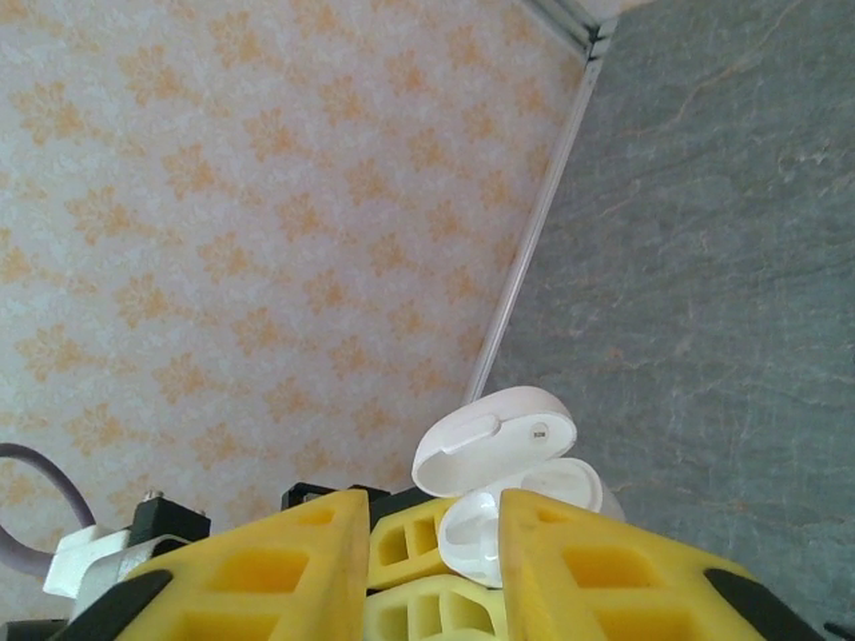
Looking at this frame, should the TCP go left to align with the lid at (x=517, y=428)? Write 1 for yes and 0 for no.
0
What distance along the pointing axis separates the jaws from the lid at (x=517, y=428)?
Approximately 37 mm.
